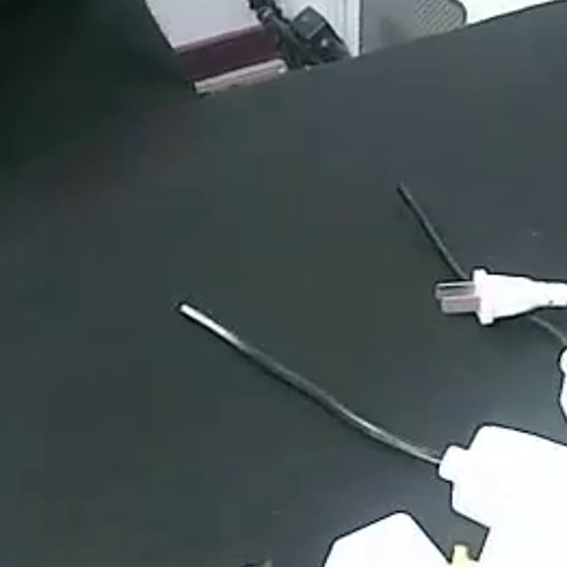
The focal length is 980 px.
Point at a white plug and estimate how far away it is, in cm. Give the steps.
Position in the image: (488, 295)
Edges: (436, 289), (553, 306)
Apparent size = √((553 - 436)² + (306 - 289)²) = 118 px
True size ≈ 4.3 cm
Distance = focal length × true size / apparent size = 980 × 4.3 / 118 = 35.7 cm
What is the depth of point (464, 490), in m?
0.310
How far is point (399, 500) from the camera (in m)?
0.314
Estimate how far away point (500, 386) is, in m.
0.340
